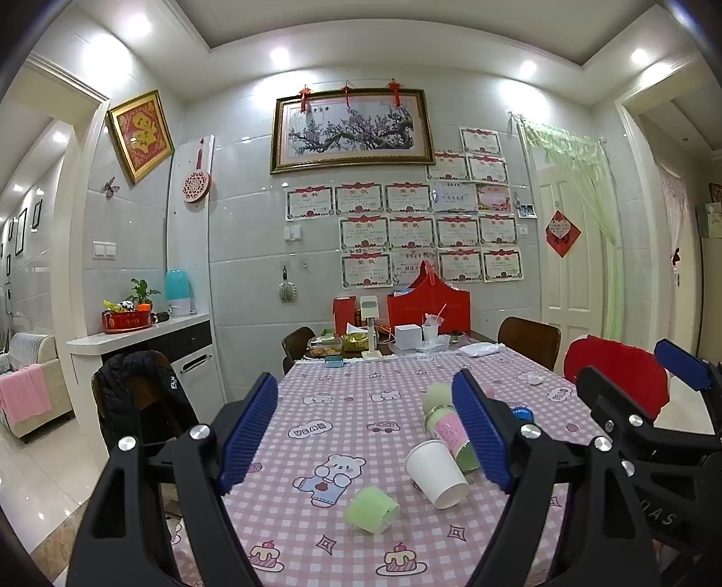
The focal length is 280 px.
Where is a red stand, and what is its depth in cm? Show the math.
Position in the image: (429, 294)
Edges: (387, 297), (469, 297)
Size in pixels = 469 - 387 = 82 px
True size ≈ 42.1 cm
Depth = focal length · true size / size in pixels = 280 · 42.1 / 82 = 143.8 cm
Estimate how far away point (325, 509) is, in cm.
30.6
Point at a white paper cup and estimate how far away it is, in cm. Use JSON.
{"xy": [429, 463], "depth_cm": 32.4}
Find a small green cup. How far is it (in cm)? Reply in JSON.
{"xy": [372, 510], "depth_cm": 25.4}
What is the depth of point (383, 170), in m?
1.486
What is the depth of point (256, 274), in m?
1.533
